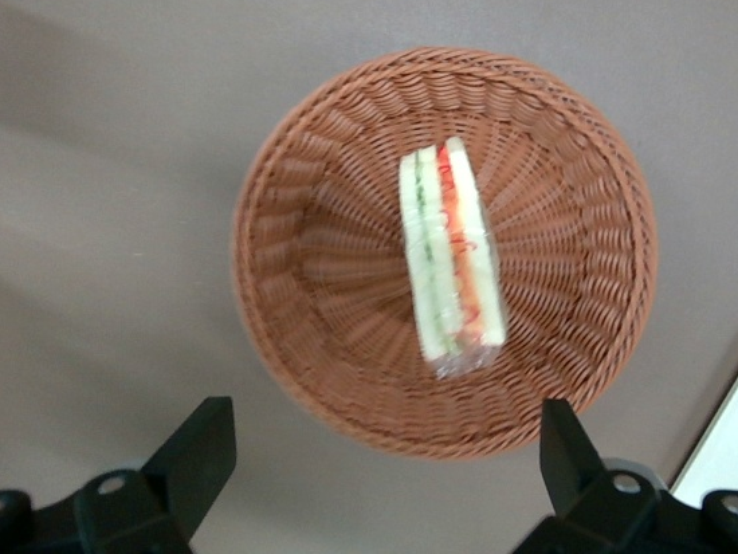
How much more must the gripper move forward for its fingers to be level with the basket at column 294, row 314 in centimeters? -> 22.8 centimeters
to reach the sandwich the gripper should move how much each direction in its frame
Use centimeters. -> right: 2.6 centimeters, up: 1.4 centimeters, forward: 14.9 centimeters
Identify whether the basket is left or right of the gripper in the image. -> left
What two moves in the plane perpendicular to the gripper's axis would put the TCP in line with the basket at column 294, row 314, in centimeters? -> left: 9.0 centimeters, down: 4.3 centimeters
